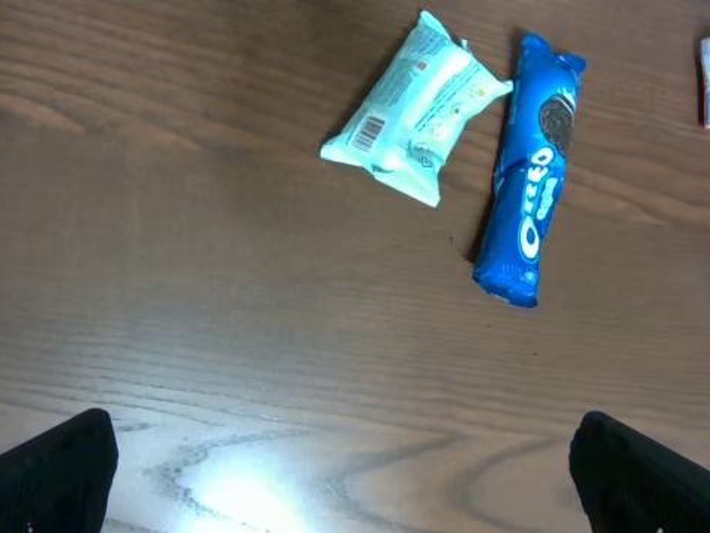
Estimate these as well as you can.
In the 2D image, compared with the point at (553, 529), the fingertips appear higher.
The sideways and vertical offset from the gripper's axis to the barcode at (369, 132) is 1.8 centimetres right and 1.4 centimetres up.
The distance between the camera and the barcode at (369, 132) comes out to 31.0 centimetres.
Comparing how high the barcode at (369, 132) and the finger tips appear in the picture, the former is higher.
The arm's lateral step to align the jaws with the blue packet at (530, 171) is 13.2 centimetres right.
